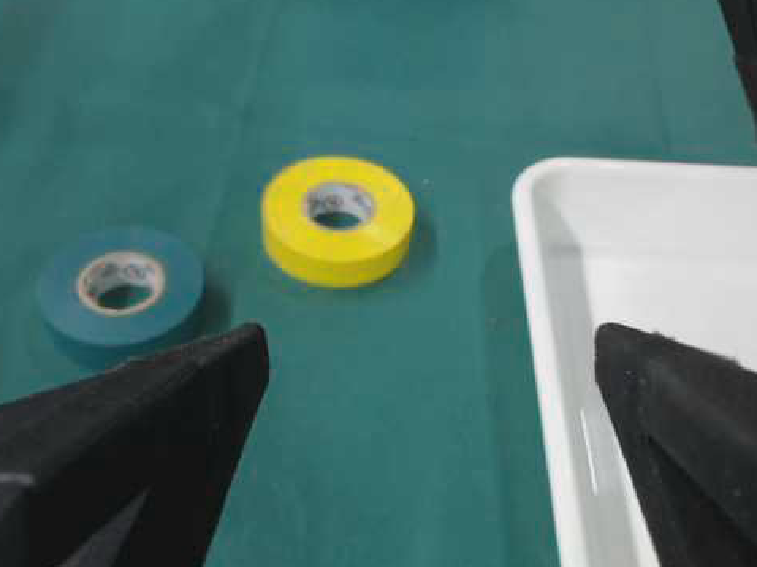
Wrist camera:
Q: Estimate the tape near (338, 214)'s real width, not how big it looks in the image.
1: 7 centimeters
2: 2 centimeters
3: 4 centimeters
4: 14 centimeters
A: 1
